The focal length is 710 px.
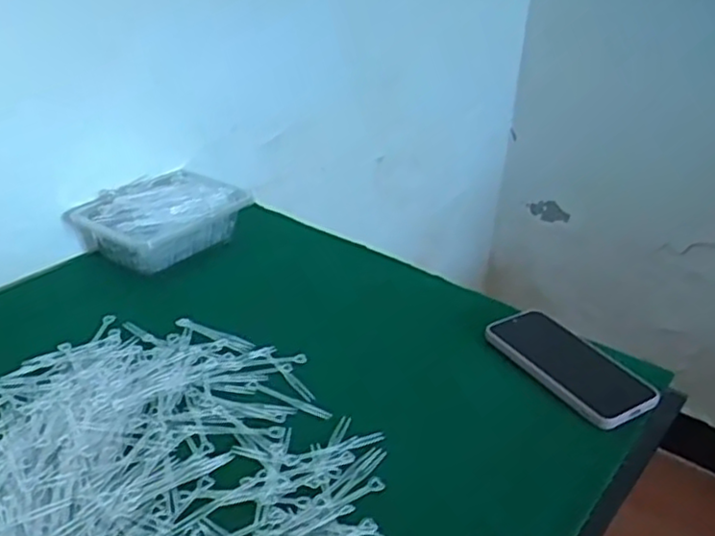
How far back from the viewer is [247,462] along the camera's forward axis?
54.4 cm

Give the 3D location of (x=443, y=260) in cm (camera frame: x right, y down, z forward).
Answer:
(19.0, -1.6, 157.2)

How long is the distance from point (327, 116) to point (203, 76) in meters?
0.22

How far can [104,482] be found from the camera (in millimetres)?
514

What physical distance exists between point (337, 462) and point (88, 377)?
23.1 cm

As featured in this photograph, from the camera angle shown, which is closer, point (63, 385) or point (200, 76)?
point (63, 385)

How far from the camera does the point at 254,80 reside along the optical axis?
113.5 centimetres

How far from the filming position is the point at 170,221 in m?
0.77

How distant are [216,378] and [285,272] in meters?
0.17

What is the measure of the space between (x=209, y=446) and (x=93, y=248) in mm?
341

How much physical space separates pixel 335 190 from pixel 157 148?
0.35 m

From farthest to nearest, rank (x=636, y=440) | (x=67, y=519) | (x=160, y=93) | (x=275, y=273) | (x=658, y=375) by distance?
(x=160, y=93) → (x=275, y=273) → (x=658, y=375) → (x=636, y=440) → (x=67, y=519)

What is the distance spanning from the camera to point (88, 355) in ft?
2.11

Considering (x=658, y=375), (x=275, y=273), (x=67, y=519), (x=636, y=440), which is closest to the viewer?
(x=67, y=519)

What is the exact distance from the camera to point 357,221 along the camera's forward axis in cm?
139.4

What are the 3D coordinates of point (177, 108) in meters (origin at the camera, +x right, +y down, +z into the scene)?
(-0.283, -0.251, 1.117)

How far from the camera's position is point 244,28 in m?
1.10

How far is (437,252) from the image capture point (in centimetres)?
156.1

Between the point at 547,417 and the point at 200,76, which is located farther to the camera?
the point at 200,76

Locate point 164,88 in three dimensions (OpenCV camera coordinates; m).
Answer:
(-0.299, -0.278, 1.104)

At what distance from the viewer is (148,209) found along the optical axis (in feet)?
2.53

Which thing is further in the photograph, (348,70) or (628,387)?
(348,70)

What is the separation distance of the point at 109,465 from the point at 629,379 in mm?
445
